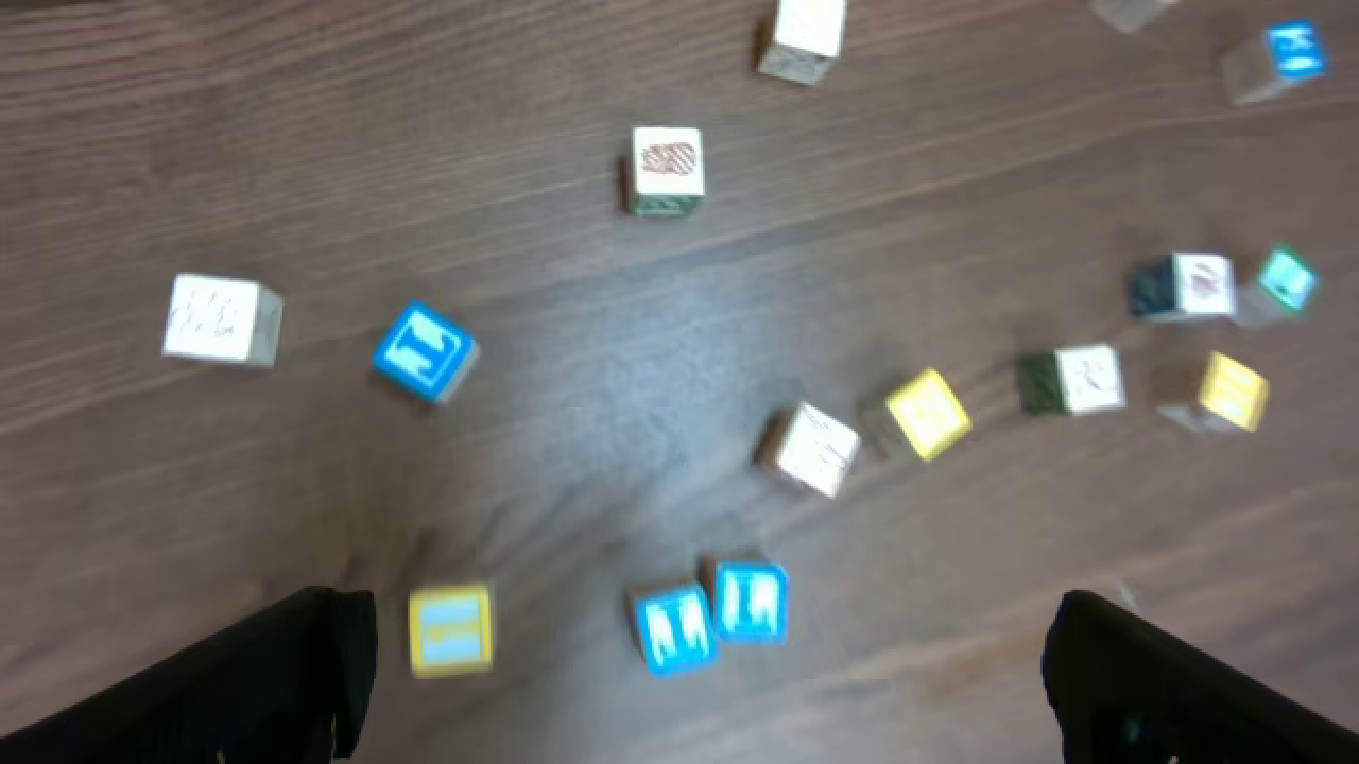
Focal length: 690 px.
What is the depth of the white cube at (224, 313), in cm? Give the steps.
Actual span ≈ 3.2 cm
Opposite edges: (219, 361), (229, 278)
Span in the image = √((229 - 219)² + (361 - 278)²) = 84 px
Depth = focal length × actual span / span in the image = 690 × 3.2 / 84 = 26.3 cm
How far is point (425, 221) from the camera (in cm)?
31.5
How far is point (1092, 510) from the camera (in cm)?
36.1
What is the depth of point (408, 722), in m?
0.293
